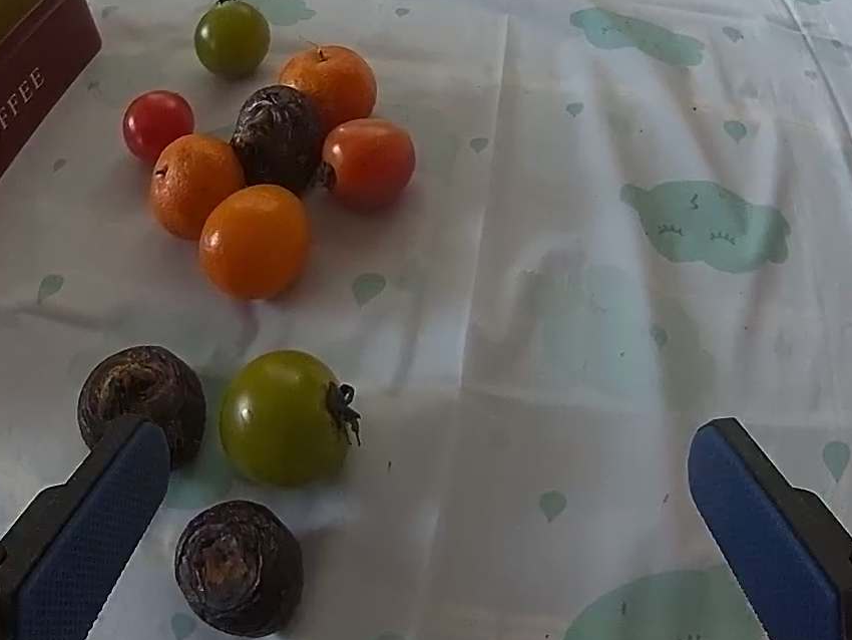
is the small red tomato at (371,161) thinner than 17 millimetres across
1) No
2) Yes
1) No
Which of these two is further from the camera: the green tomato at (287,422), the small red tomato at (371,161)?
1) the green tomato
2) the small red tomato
2) the small red tomato
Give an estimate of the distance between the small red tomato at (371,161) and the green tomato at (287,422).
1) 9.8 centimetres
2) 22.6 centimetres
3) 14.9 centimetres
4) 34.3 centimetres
1) 9.8 centimetres
